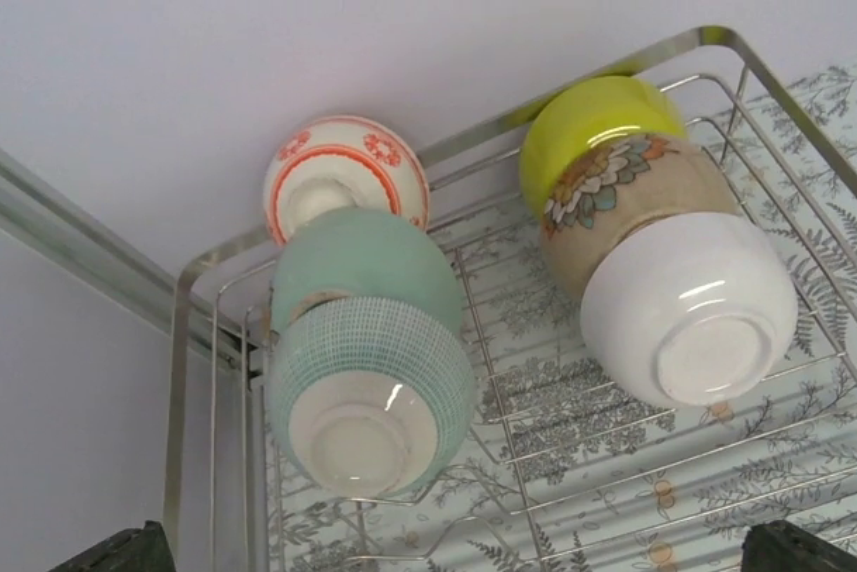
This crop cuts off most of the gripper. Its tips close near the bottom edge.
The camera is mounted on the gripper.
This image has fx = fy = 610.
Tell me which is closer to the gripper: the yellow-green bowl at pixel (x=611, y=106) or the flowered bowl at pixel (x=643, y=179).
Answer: flowered bowl
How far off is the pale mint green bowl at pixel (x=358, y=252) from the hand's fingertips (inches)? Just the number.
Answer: 10
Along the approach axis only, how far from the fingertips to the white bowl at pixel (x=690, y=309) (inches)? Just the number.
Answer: 8
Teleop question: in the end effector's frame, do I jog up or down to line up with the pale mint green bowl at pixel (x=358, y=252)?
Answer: down
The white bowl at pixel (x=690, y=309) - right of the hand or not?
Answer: Yes
